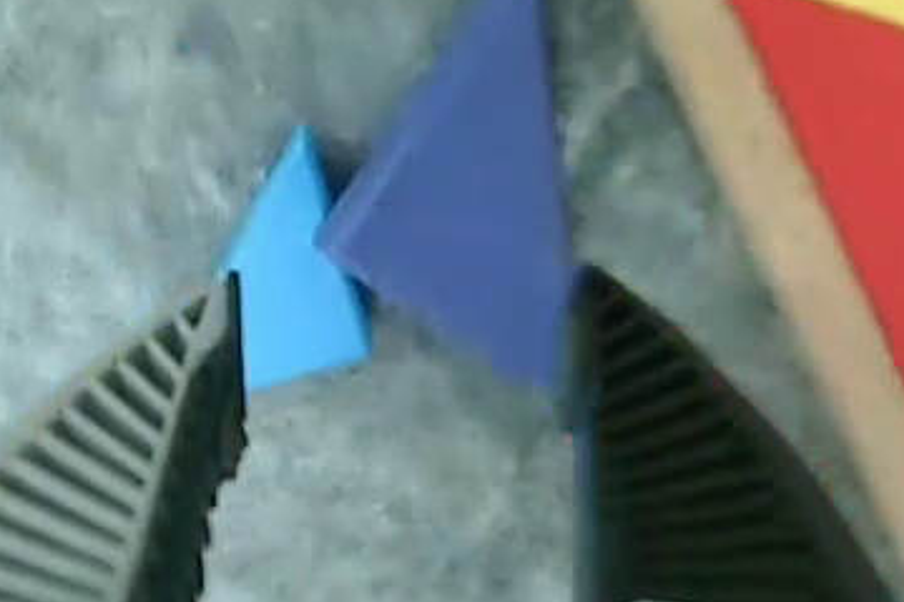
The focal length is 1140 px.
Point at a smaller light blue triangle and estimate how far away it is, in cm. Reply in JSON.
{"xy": [300, 279], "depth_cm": 15.4}
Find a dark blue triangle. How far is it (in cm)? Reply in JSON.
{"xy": [460, 194], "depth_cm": 14.7}
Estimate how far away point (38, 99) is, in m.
0.157
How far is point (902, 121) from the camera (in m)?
0.151
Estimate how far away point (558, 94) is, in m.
0.159
